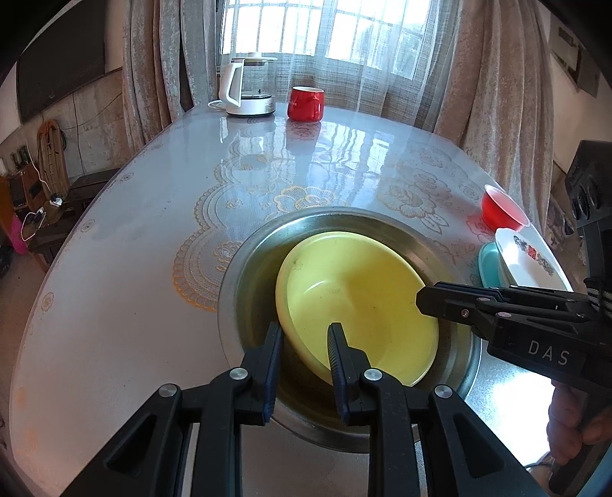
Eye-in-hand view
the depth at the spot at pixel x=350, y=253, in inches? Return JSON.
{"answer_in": 7}

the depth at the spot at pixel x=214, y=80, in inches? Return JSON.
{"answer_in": 27}

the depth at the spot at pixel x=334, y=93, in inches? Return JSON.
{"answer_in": 32}

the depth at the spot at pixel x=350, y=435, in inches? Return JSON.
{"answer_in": 3}

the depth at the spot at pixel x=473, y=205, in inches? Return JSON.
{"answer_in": 14}

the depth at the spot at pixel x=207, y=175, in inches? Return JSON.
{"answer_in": 12}

